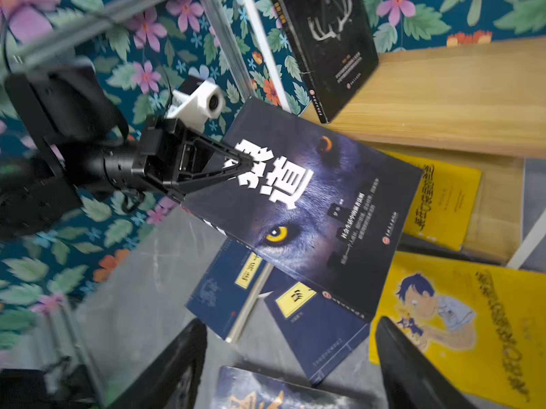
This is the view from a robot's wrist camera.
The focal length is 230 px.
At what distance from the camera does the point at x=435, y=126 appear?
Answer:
9.2 inches
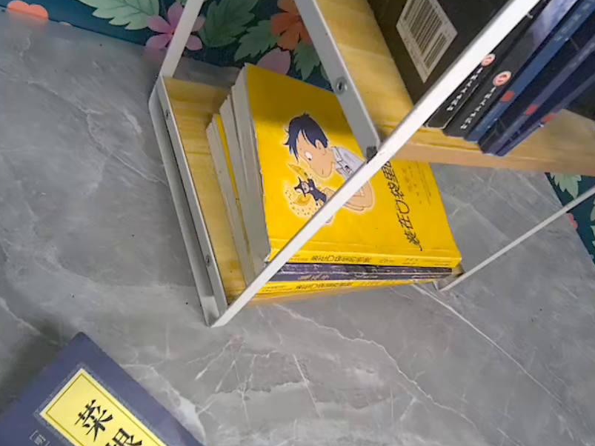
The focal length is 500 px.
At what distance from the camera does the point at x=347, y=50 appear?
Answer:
9.8 inches
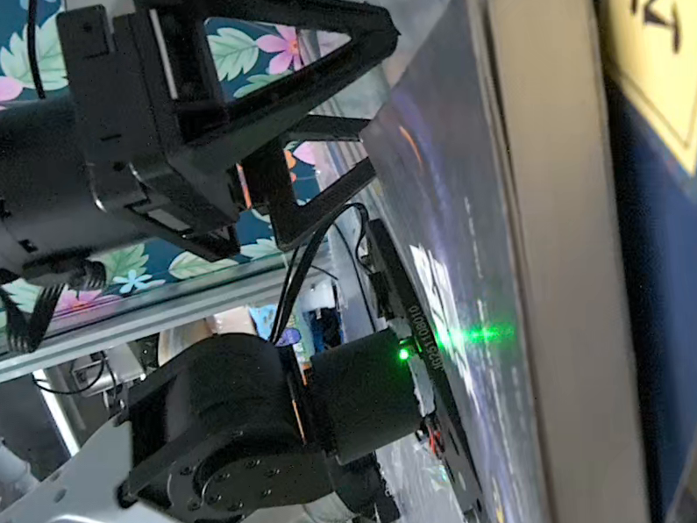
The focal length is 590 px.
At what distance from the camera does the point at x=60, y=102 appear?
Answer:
9.5 inches
